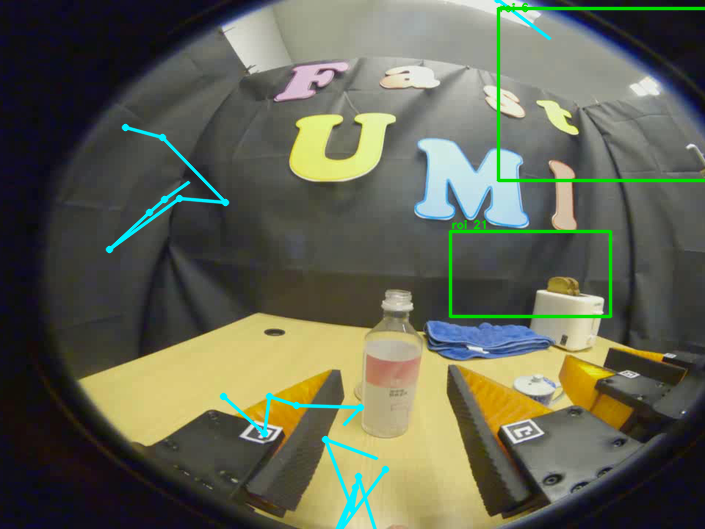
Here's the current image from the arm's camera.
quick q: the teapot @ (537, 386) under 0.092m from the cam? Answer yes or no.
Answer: no
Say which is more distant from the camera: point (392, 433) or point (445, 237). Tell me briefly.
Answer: Probably point (445, 237).
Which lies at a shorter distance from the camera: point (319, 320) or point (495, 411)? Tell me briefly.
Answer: Should be point (495, 411).
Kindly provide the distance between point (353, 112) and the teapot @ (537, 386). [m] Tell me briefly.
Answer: About 1.009m apart.
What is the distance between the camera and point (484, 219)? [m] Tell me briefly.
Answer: It's about 0.625m away.
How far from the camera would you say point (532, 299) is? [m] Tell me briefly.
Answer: 0.590m or so.
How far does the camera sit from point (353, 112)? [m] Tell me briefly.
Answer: 0.713m from the camera.
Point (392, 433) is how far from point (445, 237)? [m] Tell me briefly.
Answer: Best guess: 0.588m.
